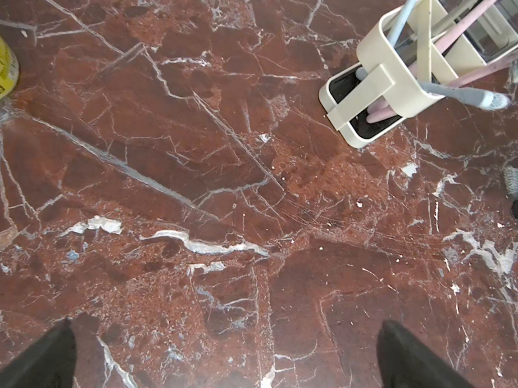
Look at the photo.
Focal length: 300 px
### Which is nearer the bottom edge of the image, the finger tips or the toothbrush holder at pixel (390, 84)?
The finger tips are closer to the bottom edge than the toothbrush holder at pixel (390, 84).

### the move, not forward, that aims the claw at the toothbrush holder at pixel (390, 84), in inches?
Approximately 5.5 inches right and 1.2 inches up.

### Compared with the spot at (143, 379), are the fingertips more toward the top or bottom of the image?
The fingertips are closer to the top edge than the spot at (143, 379).

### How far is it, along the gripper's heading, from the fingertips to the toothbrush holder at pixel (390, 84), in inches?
Approx. 7.7 inches.

